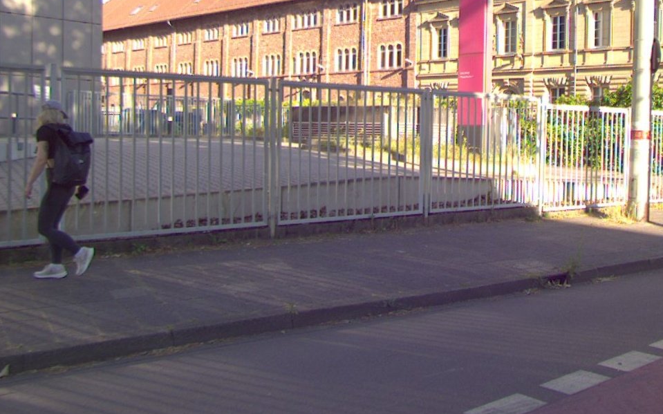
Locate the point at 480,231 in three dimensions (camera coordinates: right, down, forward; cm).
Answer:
(210, 34, 959)

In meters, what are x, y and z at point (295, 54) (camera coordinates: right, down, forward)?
(-2.89, -12.05, 56.09)

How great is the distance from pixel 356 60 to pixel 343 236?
43.4m

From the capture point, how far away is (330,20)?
52873 mm

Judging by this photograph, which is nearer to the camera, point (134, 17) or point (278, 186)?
point (278, 186)

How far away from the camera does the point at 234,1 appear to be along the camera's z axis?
202 feet

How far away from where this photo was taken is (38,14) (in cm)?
2805

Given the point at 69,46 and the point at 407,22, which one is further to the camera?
the point at 407,22

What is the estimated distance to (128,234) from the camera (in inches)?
315

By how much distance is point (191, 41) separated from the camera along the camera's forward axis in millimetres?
67026

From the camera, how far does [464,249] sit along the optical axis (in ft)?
27.6

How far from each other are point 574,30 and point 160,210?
35103mm

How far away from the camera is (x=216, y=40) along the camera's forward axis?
6423 cm

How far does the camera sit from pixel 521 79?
134 ft

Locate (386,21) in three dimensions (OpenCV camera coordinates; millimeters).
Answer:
(3959, -12879, 48709)

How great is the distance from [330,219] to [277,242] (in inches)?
38.7

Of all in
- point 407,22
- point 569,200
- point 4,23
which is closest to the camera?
point 569,200

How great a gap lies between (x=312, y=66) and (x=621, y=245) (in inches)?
1882

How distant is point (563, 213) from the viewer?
11.5 meters

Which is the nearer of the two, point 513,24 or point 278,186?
point 278,186

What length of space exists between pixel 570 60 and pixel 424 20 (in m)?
11.6

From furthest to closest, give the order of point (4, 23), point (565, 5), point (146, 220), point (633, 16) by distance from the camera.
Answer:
point (565, 5) → point (633, 16) → point (4, 23) → point (146, 220)

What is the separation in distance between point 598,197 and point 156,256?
27.2 ft
